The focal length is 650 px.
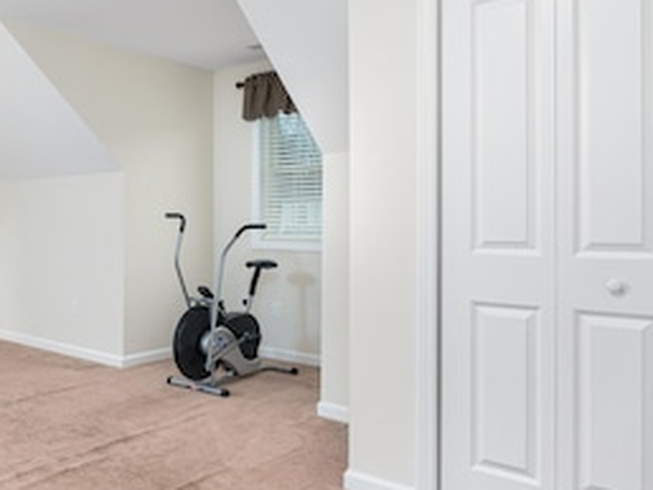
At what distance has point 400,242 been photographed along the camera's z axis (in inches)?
113

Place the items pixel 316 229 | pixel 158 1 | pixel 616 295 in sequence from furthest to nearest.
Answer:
pixel 316 229, pixel 158 1, pixel 616 295

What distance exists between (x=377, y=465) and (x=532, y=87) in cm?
162

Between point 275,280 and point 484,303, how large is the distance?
294 centimetres

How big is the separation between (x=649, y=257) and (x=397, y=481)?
126 cm

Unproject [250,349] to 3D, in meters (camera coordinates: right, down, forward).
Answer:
(-0.61, 0.77, 4.93)

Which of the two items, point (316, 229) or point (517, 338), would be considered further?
point (316, 229)

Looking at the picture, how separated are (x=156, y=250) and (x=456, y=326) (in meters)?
3.14

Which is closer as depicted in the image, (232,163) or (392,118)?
(392,118)

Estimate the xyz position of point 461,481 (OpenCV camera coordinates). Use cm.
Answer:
(47, 91, 284)

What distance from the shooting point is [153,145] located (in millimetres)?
5226

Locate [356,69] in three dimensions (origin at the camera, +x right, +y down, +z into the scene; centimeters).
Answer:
(10, -77, 293)

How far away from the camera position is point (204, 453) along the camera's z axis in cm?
329

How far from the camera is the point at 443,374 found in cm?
286

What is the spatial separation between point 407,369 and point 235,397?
180 cm

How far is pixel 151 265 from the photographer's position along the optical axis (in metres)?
5.26

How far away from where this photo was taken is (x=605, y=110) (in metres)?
2.55

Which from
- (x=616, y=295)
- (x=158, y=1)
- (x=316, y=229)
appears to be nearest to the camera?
(x=616, y=295)

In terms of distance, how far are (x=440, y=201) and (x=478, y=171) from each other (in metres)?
0.19

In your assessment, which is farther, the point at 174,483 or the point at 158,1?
the point at 158,1

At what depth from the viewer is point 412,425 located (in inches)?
113

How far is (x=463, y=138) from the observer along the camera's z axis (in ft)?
9.07

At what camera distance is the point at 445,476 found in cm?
287
